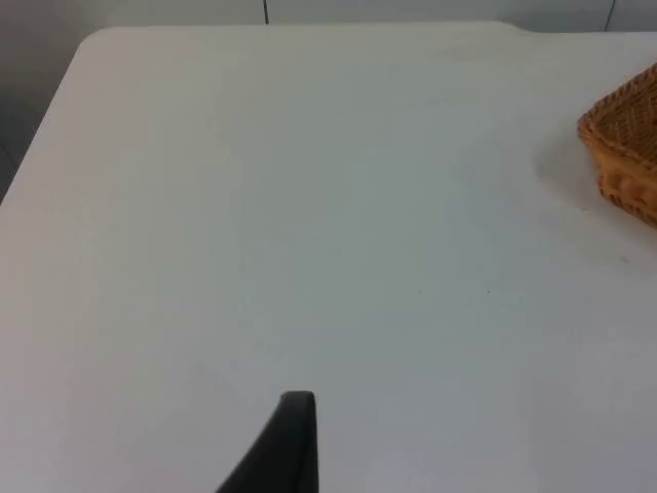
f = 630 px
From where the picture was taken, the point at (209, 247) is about 0.536 m away.
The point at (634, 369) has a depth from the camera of 0.448 m.
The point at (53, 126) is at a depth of 0.651 m.
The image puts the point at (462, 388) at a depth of 0.441 m.
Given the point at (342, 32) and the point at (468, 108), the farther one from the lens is the point at (342, 32).
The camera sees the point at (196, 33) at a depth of 0.765 m.
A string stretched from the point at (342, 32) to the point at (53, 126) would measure 0.344 m.
